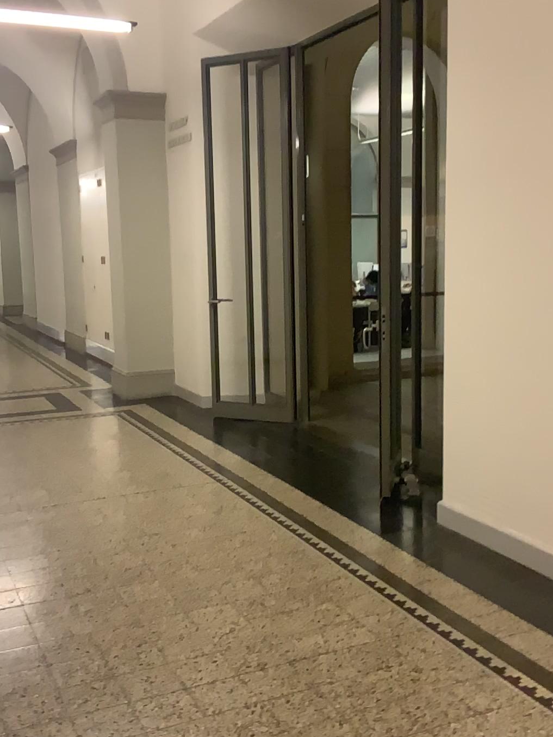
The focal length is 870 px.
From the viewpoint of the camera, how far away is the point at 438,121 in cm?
453

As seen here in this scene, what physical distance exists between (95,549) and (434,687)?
6.61ft

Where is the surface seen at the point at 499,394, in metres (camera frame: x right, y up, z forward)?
(1.09, -0.13, 4.22)

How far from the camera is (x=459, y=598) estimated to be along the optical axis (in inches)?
147

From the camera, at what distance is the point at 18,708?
2912 millimetres

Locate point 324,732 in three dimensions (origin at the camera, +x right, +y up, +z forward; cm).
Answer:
(15, -114, 274)

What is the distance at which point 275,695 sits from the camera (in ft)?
9.71

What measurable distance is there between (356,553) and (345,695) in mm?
1390

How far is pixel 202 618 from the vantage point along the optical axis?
358 cm

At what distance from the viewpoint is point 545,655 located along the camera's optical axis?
10.5ft

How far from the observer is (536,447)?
4016 mm

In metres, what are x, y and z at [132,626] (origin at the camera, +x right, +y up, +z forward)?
(-0.57, -1.03, 3.50)

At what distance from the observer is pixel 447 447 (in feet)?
15.2

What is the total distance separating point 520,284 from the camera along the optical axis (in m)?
4.02
